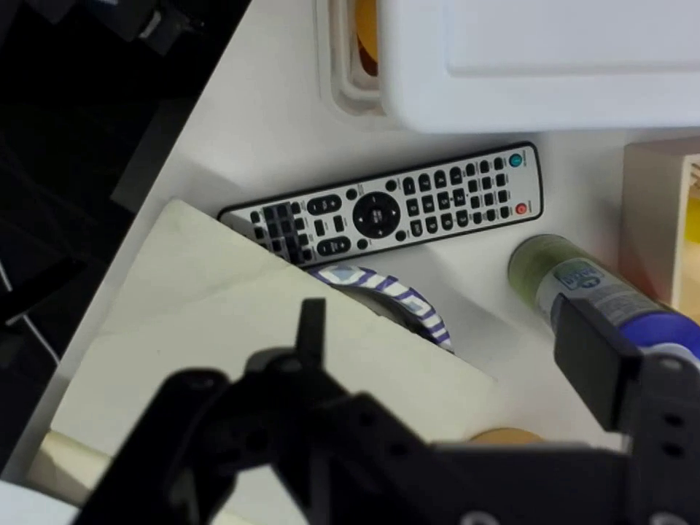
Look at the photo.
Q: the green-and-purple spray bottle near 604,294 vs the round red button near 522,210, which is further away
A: the round red button
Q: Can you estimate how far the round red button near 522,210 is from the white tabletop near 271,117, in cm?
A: 16.9 centimetres
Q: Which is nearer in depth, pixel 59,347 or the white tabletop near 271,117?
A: the white tabletop near 271,117
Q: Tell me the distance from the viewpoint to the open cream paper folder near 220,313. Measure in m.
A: 0.336 metres
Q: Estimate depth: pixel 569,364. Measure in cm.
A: 15.5 centimetres
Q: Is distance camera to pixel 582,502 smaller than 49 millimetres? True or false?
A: false
